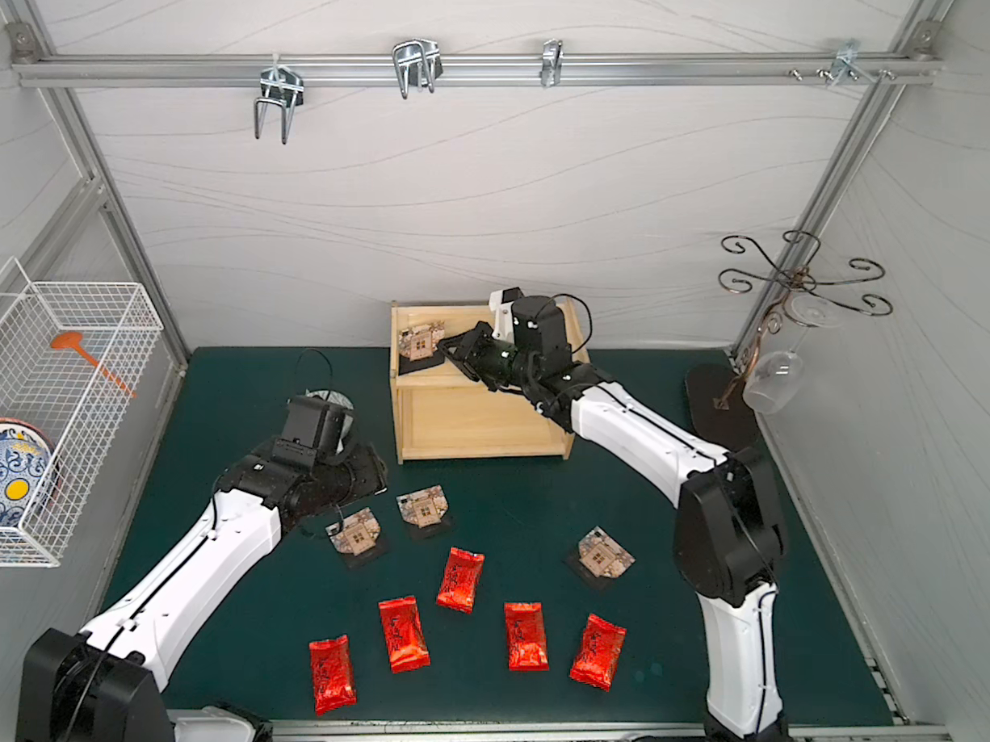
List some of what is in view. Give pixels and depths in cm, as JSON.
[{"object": "white wire basket", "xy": [56, 371], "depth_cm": 77.4}, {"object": "aluminium top rail", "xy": [63, 73], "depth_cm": 80.5}, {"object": "clear wine glass", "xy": [773, 369], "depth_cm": 91.8}, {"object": "metal scroll cup stand", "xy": [736, 281], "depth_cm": 87.7}, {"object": "orange plastic spatula", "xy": [66, 339], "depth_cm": 79.9}]
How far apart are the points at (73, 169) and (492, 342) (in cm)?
70.4
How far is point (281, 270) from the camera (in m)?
1.107
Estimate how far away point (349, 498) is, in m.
0.747
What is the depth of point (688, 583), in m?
0.592
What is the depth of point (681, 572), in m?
0.596
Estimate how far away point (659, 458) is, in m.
0.596
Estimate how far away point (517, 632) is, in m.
0.847
